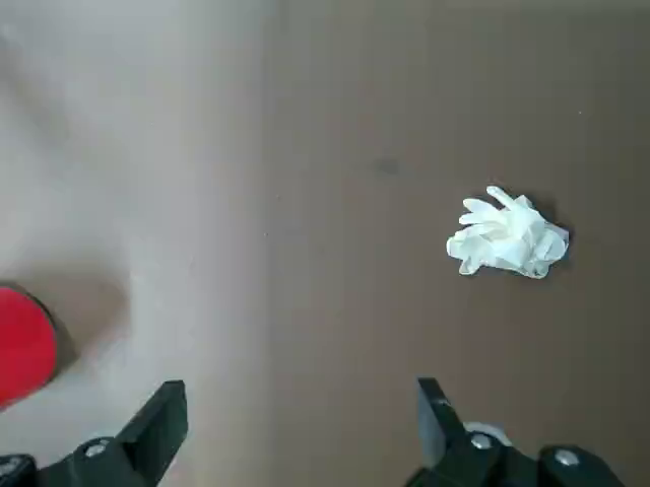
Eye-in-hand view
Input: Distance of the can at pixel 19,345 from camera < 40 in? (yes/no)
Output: Yes.
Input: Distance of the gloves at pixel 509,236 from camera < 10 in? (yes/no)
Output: No.
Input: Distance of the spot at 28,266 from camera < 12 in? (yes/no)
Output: No.
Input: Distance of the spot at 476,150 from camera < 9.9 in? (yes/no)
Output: No.
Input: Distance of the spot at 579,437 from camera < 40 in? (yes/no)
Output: Yes.
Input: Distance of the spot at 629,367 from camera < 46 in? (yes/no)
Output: Yes.
